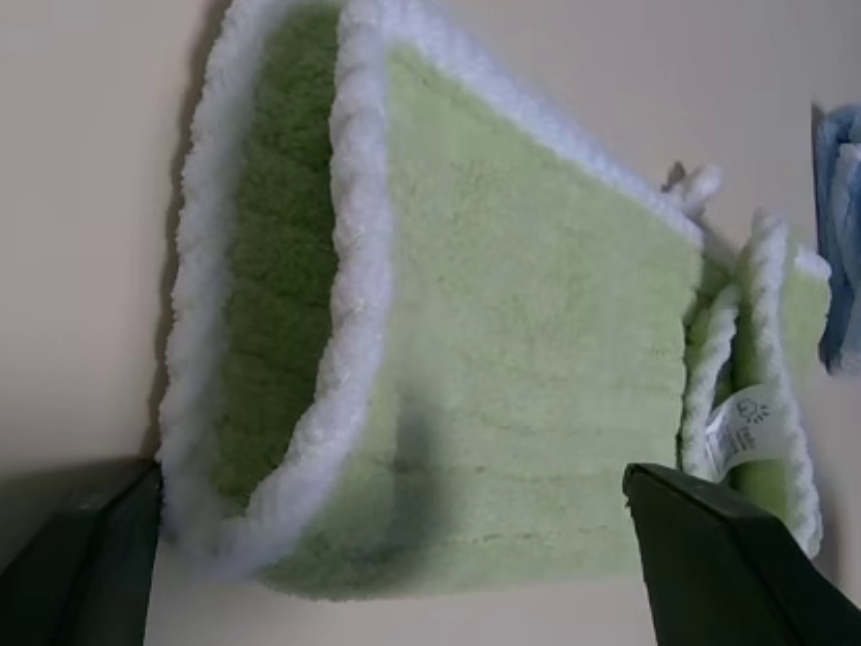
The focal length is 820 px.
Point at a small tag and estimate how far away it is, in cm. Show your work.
Location: (743, 433)
Edge pixels: (731, 397), (752, 460)
Size in the image = √((752 - 731)² + (460 - 397)²) = 66 px
Real size ≈ 1.8 cm
Distance = focal length · real size / size in the image = 820 · 1.8 / 66 = 22.4 cm
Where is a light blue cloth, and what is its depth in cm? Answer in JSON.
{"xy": [853, 225], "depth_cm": 41.8}
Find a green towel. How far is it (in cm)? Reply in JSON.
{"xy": [445, 318], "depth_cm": 14.1}
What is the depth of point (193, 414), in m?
0.123
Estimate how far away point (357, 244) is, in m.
0.114
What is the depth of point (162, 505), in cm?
12.3
